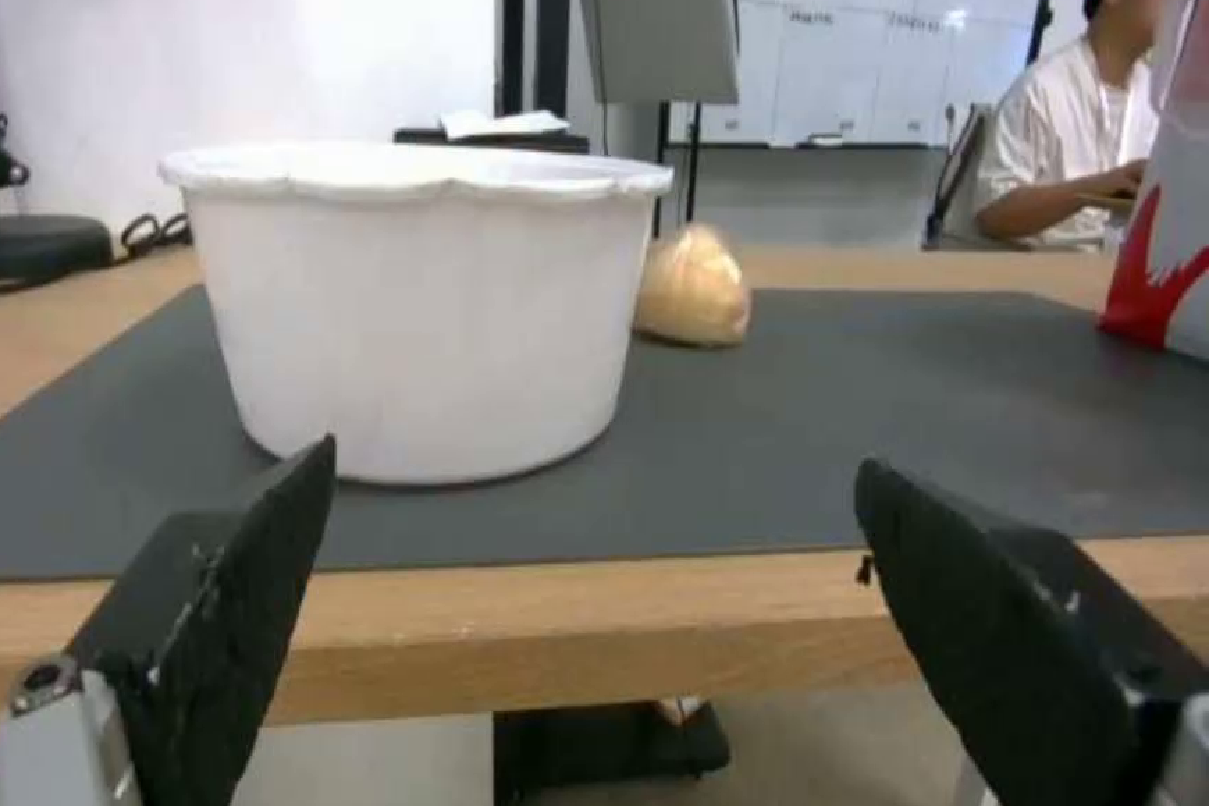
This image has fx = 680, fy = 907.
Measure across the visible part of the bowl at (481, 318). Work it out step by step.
True span ≈ 18.7 cm
Edges: (209, 304), (630, 326)
Span in pixels = sqrt((630 - 209)^2 + (326 - 304)^2) = 422 px
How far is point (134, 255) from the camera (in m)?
0.682
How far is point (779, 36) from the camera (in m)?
2.705
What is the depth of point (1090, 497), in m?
0.318
